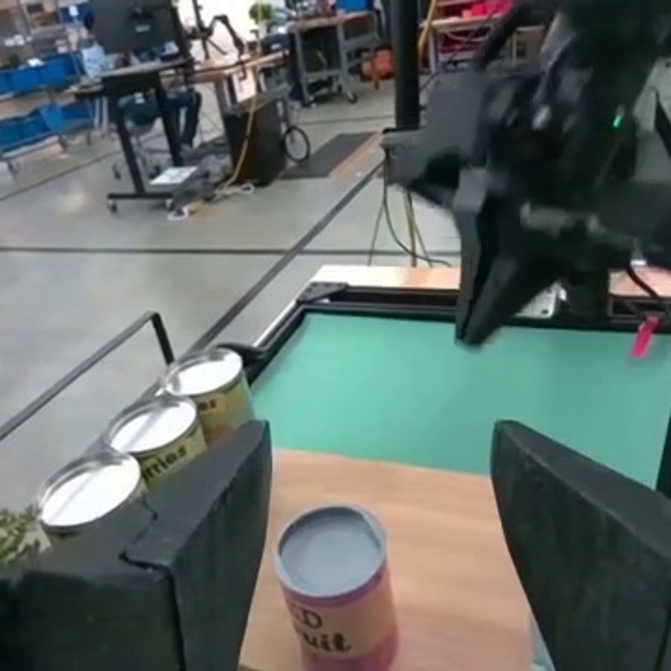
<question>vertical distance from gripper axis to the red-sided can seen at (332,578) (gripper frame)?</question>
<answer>Offset is 175 millimetres down.</answer>
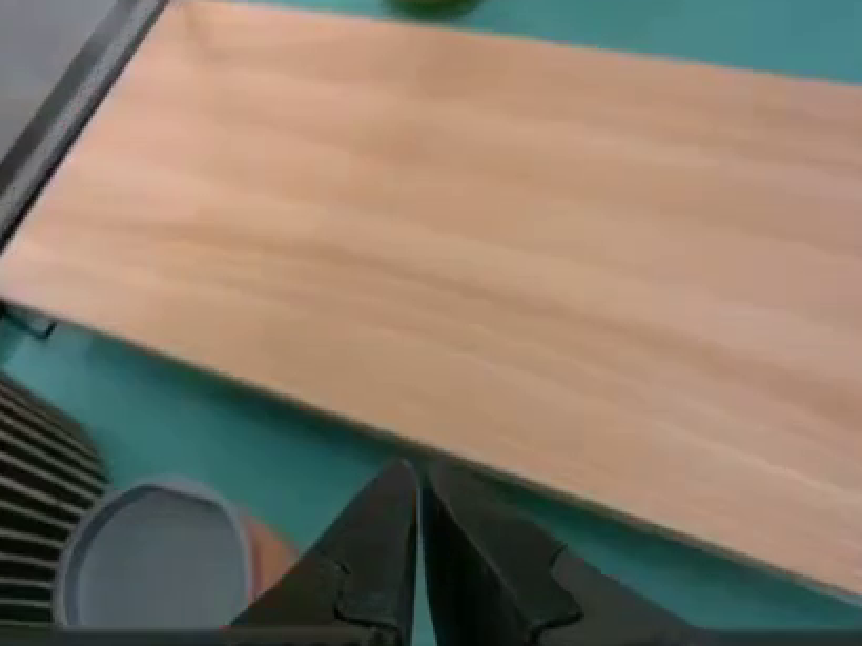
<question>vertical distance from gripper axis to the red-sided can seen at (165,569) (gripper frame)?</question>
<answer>Offset is 79 millimetres down.</answer>
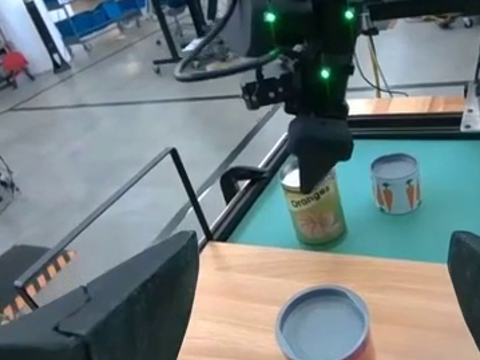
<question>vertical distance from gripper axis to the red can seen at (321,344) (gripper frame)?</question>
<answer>Offset is 151 millimetres down.</answer>
